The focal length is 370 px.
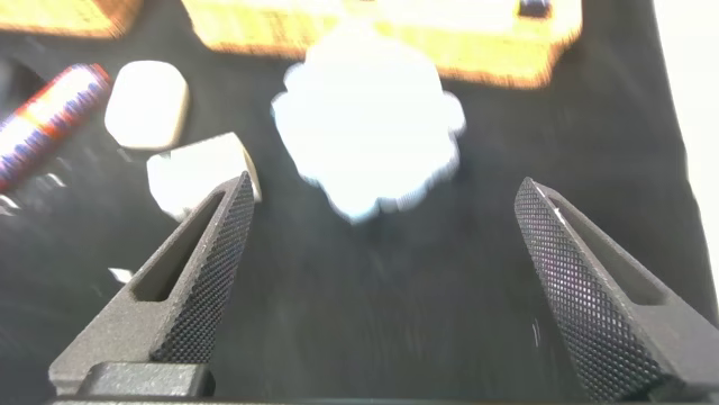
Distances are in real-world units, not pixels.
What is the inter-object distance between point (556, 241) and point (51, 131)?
457mm

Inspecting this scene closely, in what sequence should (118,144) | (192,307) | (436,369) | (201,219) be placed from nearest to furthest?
(192,307) < (201,219) < (436,369) < (118,144)

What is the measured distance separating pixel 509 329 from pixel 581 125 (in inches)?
8.52

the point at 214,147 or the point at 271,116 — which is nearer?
the point at 214,147

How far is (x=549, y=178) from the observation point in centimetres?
34.1

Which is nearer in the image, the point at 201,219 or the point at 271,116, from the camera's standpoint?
the point at 201,219

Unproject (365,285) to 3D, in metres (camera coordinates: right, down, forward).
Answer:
(0.007, 0.067, 0.310)

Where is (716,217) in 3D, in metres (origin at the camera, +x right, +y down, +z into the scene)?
(0.319, 0.010, 0.321)

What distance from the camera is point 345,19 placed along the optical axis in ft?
1.146

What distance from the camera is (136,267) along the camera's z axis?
32.3cm

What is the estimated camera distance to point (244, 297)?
1.018 feet

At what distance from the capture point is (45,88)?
0.401 meters

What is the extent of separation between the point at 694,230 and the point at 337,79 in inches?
13.24

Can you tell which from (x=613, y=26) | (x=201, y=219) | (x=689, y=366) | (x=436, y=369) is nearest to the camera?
(x=689, y=366)

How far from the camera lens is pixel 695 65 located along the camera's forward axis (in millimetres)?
375

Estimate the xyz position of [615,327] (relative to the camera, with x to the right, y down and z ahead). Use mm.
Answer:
(56, 26, 78)

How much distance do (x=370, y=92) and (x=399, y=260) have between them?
142mm

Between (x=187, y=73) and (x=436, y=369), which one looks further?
(x=187, y=73)

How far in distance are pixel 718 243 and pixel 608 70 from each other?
19.4 centimetres

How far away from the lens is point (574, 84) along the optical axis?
377mm

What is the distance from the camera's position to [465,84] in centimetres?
38.5

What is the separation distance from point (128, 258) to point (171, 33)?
0.275 metres

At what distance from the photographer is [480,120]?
0.367 m
